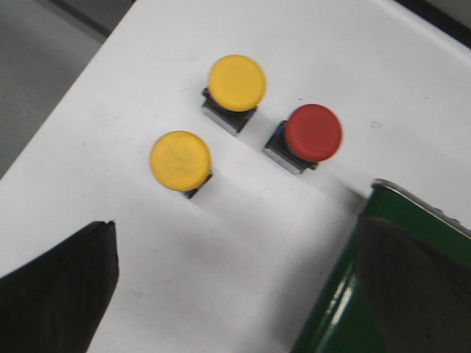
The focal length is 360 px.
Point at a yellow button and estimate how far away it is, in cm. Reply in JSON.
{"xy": [236, 86], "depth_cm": 23.6}
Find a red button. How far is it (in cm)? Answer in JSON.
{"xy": [313, 129], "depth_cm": 23.8}
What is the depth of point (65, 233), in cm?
27.9
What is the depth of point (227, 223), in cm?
29.4
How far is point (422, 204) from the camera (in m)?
0.239
